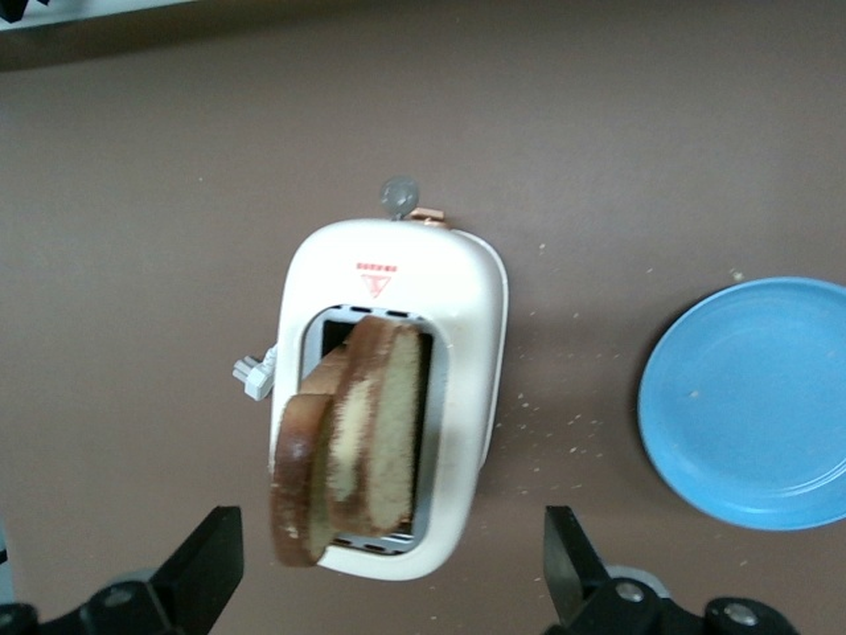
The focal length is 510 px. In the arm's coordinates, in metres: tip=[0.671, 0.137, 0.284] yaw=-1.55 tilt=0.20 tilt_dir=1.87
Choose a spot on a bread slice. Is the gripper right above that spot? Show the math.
Bread slice: at (374, 422)
Going straight down, the gripper lands at: (453, 400)
Offset right in the image: about -0.023 m
Offset up in the image: about 0.012 m (measured in the arm's xy plane; from this camera angle, the point appears below the landing spot)
Image right, in the arm's axes = (cos(yaw), sin(yaw)) = (cos(-1.55), sin(-1.55)) = (0.021, -1.000)
Image up, in the arm's axes = (-sin(yaw), cos(yaw)) = (1.000, 0.021)
Move = offset right * image right + offset up * image up = -0.023 * (0.021, -1.000) + 0.012 * (1.000, 0.021) = (0.012, 0.023) m
Target = tip + move = (0.671, 0.137) + (0.012, 0.023) = (0.683, 0.160) m
Distance to move = sqrt(0.012^2 + 0.023^2) = 0.026 m
Lined up (within 0.02 m)? 0.026 >= 0.02, so no
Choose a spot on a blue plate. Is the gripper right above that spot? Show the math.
Blue plate: at (742, 406)
Going straight down, the gripper lands at: (453, 400)
Offset right in the image: about 0.212 m
Offset up in the image: about -0.044 m
Image right, in the arm's axes = (cos(yaw), sin(yaw)) = (cos(-1.55), sin(-1.55)) = (0.021, -1.000)
Image up, in the arm's axes = (-sin(yaw), cos(yaw)) = (1.000, 0.021)
Move = offset right * image right + offset up * image up = 0.212 * (0.021, -1.000) + (-0.044) * (1.000, 0.021) = (-0.040, -0.213) m
Target = tip + move = (0.671, 0.137) + (-0.040, -0.213) = (0.631, -0.076) m
Distance to move = sqrt((-0.040)^2 + (-0.213)^2) = 0.217 m
Lined up (within 0.02 m)? 0.217 >= 0.02, so no
